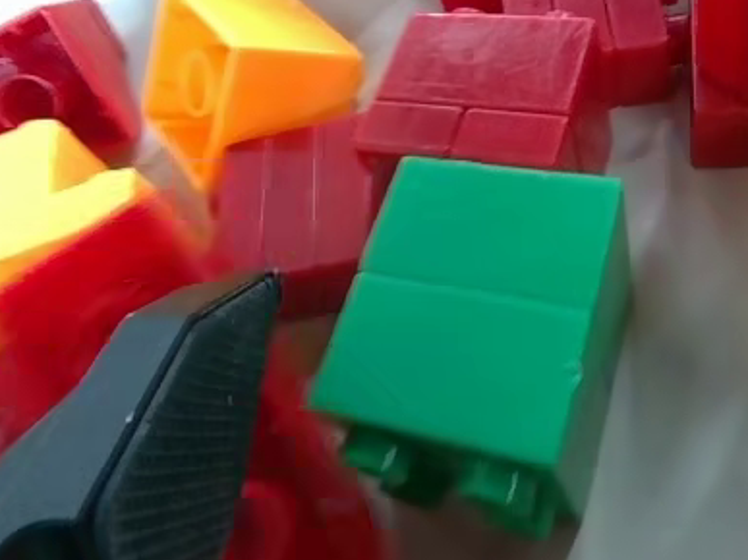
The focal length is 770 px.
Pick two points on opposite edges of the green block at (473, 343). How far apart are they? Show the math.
Actual size: about 4.5 cm
Edge pixels: (438, 493), (516, 169)
Apparent size = sqrt((516 - 438)^2 + (493 - 169)^2) = 333 px
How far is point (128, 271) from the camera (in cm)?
10.3
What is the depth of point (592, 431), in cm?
10.0
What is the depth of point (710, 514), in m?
0.101
